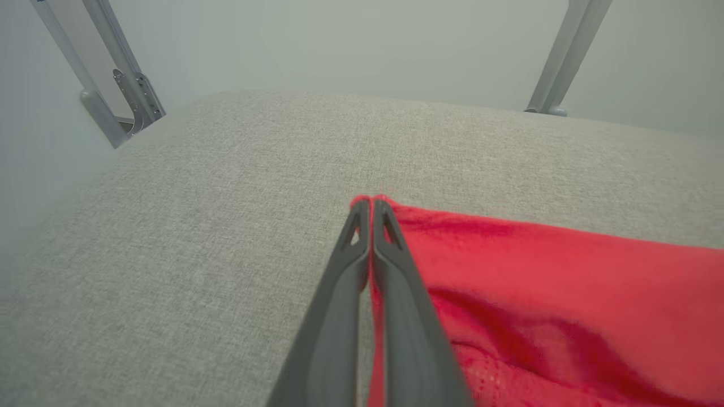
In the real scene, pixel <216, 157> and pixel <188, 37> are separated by twenty-three inches, point to point.
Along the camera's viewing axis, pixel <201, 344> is five inches out.
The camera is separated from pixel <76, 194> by eight inches.
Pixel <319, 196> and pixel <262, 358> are four inches apart.
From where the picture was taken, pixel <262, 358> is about five inches away.
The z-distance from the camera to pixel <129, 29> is twenty-five inches.
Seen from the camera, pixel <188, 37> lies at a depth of twenty-four inches.
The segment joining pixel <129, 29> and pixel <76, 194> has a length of twenty-six inches.
